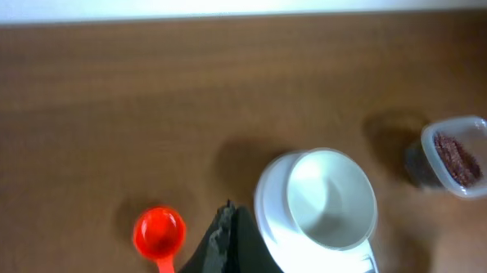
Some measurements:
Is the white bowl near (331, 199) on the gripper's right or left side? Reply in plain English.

The white bowl near (331, 199)? right.

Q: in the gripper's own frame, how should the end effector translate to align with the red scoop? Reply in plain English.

Just 100 mm left and 194 mm down.

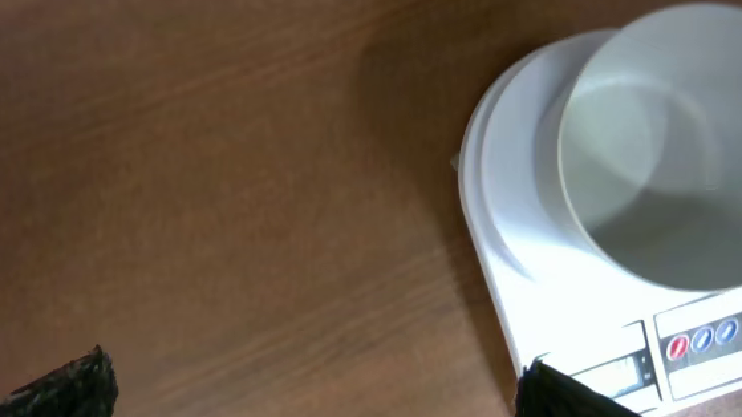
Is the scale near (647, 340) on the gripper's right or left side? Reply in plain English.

The scale? right.

